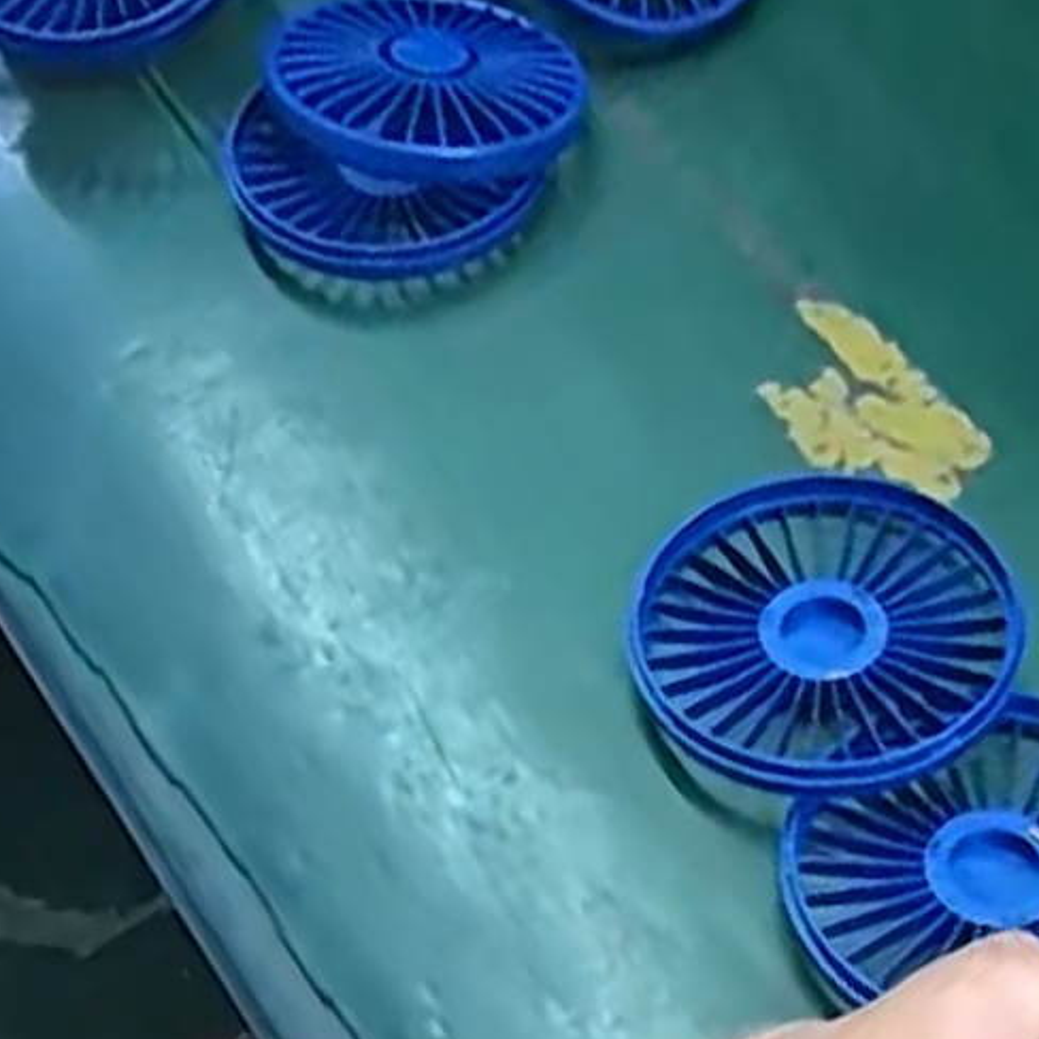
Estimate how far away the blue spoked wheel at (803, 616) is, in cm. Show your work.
Edge pixels: (628, 633), (1024, 633)
Physical size ≈ 9.2 cm
Size in pixels = 1024 - 628 = 396 px
Focal length ≈ 1570 px
Distance from the camera = focal length · physical size / size in pixels = 1570 · 9.2 / 396 = 36.5 cm
